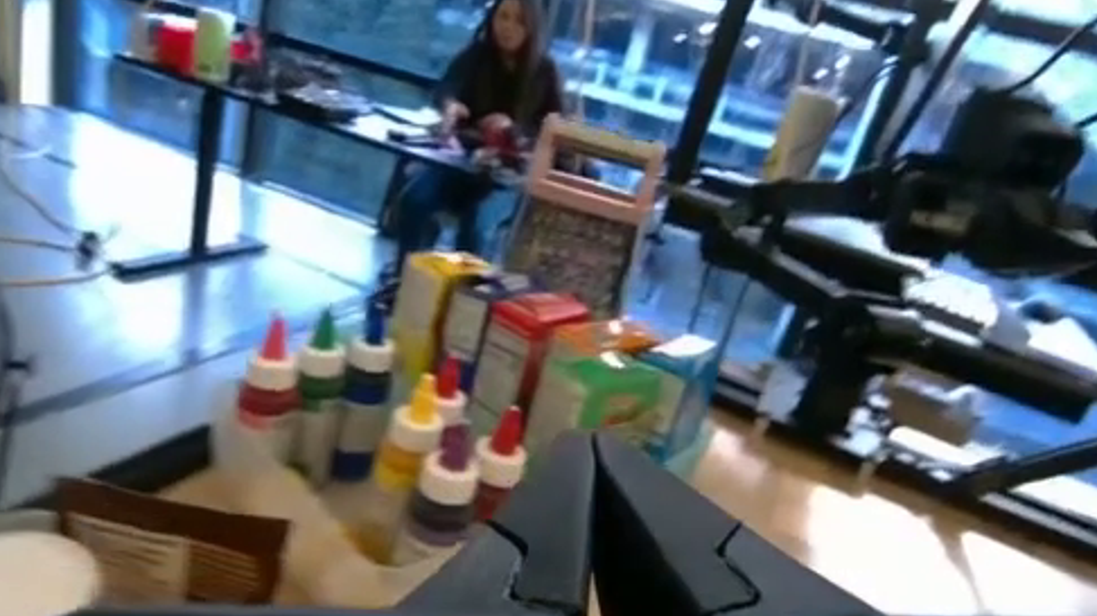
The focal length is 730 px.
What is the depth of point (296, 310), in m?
2.886
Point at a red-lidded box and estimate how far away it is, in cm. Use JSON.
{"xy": [527, 317], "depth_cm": 51.6}
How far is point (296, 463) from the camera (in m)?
0.456
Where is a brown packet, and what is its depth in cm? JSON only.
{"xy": [181, 553], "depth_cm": 25.3}
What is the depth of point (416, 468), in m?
0.391
